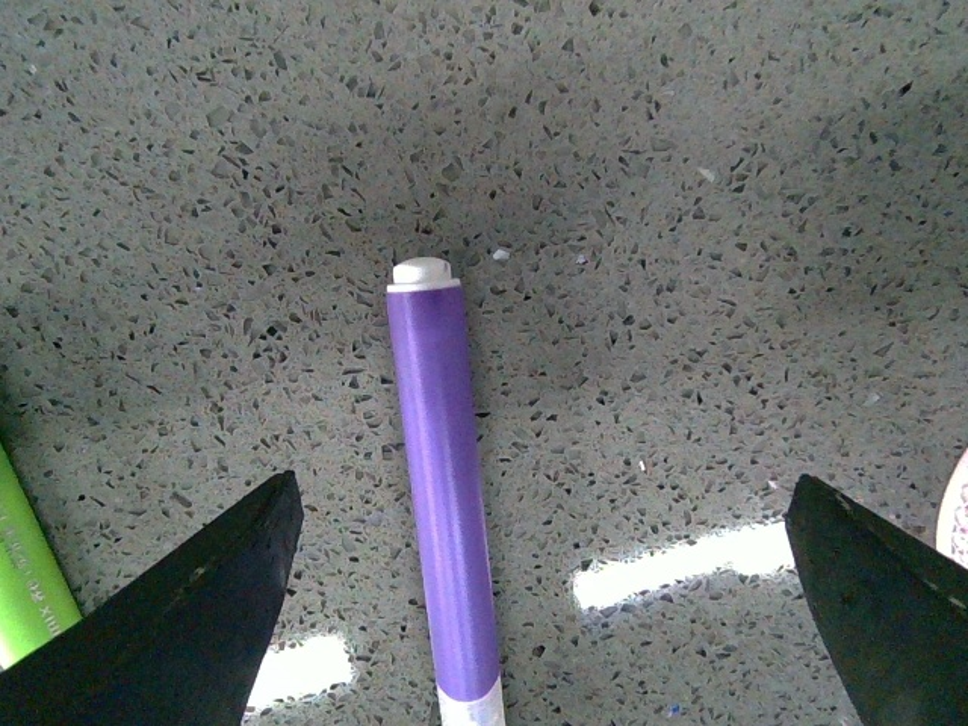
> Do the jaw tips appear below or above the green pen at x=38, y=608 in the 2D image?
Above.
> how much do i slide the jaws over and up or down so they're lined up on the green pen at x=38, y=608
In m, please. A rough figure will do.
0.11 m left, 0.04 m down.
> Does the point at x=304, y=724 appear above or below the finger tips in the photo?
Below.
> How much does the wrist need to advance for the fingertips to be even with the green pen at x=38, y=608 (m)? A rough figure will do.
About 0.01 m.
